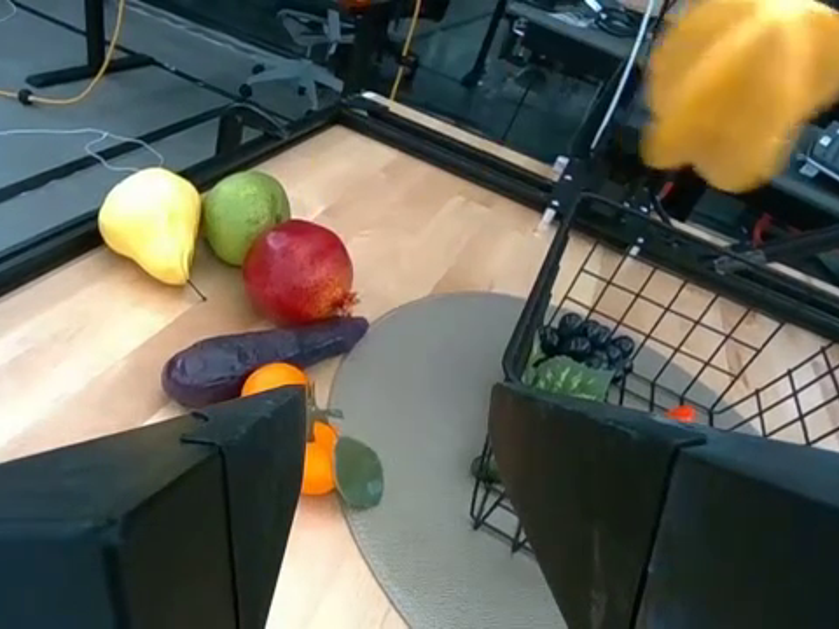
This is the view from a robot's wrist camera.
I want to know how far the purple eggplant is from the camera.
0.372 m
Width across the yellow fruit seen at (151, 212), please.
0.078 m
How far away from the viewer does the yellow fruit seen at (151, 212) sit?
0.443 m
